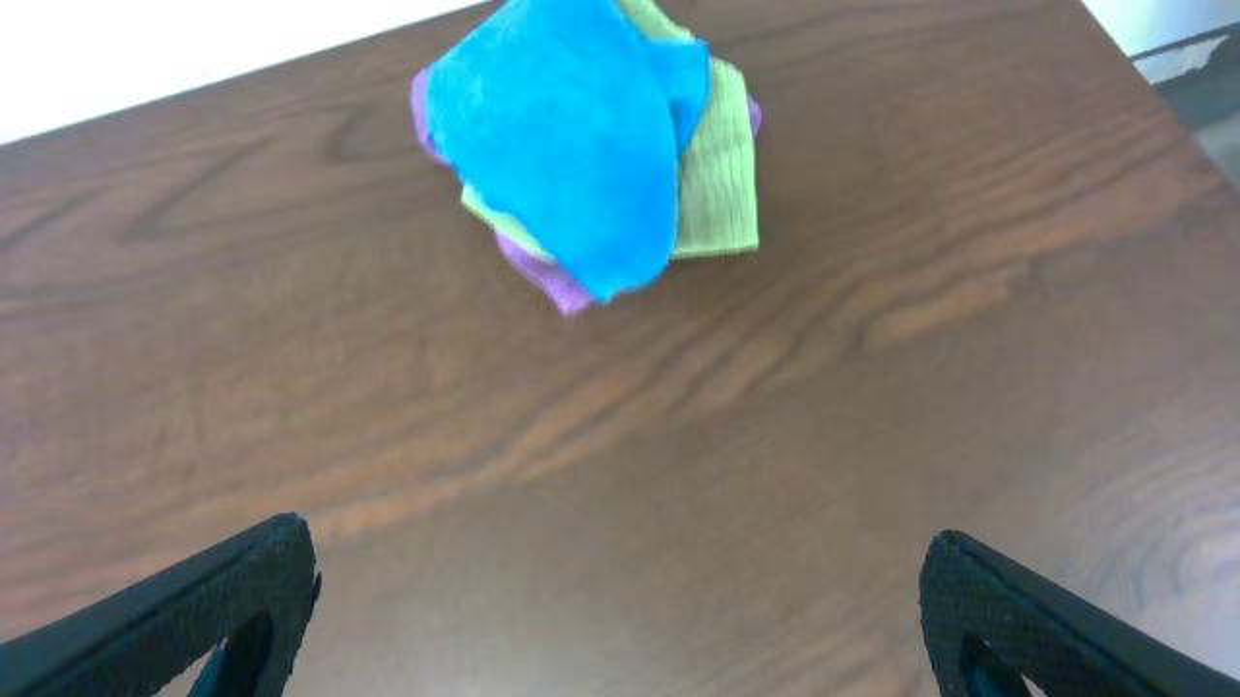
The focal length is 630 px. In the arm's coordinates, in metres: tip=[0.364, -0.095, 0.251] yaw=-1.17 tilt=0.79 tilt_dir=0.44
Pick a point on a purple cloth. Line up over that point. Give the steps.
Purple cloth: at (545, 273)
Going straight down, the gripper lands at: (634, 579)
Error right in the image ≈ -0.055 m
Error up in the image ≈ 0.175 m
Image right, in the arm's axes = (cos(yaw), sin(yaw)) = (cos(-1.17), sin(-1.17)) = (0.390, -0.921)
Image up, in the arm's axes = (-sin(yaw), cos(yaw)) = (0.921, 0.390)
Move = error right * image right + error up * image up = -0.055 * (0.390, -0.921) + 0.175 * (0.921, 0.390) = (0.140, 0.119) m
New position = tip + move = (0.364, -0.095) + (0.140, 0.119) = (0.504, 0.024) m
Distance to move = sqrt(0.140^2 + 0.119^2) = 0.184 m
Lined up before moving (within 0.02 m)? 0.184 >= 0.02, so no
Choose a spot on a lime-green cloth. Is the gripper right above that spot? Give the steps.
Lime-green cloth: at (717, 231)
Going straight down, the gripper lands at: (634, 579)
Error right in the image ≈ 0.050 m
Error up in the image ≈ 0.198 m
Image right, in the arm's axes = (cos(yaw), sin(yaw)) = (cos(-1.17), sin(-1.17)) = (0.390, -0.921)
Image up, in the arm's axes = (-sin(yaw), cos(yaw)) = (0.921, 0.390)
Move = error right * image right + error up * image up = 0.050 * (0.390, -0.921) + 0.198 * (0.921, 0.390) = (0.202, 0.031) m
New position = tip + move = (0.364, -0.095) + (0.202, 0.031) = (0.566, -0.064) m
Distance to move = sqrt(0.202^2 + 0.031^2) = 0.204 m
Lined up (within 0.02 m)? 0.204 >= 0.02, so no
